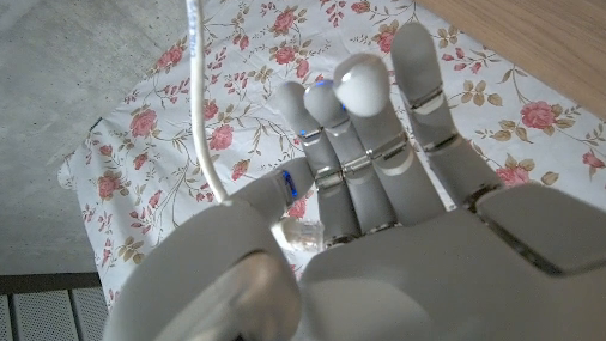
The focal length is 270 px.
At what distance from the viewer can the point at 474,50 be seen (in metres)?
0.447

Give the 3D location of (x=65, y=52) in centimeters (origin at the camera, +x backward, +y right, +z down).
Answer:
(-77.8, -62.4, -29.0)

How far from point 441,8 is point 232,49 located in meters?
0.491

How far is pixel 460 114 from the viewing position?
1.377 ft

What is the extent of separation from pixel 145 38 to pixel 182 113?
13.64 inches

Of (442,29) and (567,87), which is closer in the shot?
(567,87)

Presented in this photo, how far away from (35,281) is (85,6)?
996 mm

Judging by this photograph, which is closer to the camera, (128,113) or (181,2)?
(128,113)

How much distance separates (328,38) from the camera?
1.926ft

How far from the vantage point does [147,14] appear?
824 mm

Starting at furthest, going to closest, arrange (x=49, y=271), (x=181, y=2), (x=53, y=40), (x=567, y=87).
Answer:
(x=49, y=271) > (x=181, y=2) > (x=53, y=40) > (x=567, y=87)

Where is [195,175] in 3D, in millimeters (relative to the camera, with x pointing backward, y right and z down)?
(-590, -222, 9)

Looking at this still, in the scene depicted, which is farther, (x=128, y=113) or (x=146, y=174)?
(x=128, y=113)

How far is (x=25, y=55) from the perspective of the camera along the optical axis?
0.742m

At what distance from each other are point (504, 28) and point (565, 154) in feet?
0.666

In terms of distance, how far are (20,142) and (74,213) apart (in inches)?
12.61

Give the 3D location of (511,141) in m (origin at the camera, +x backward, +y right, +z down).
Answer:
(-0.375, 0.324, -0.041)

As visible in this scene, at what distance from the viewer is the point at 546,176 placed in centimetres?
34.3

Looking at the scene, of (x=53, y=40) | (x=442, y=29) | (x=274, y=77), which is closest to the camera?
(x=442, y=29)

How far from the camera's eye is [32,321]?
1.058 m

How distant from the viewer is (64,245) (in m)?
1.153

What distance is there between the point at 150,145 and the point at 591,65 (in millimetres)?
837

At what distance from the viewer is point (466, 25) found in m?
0.447
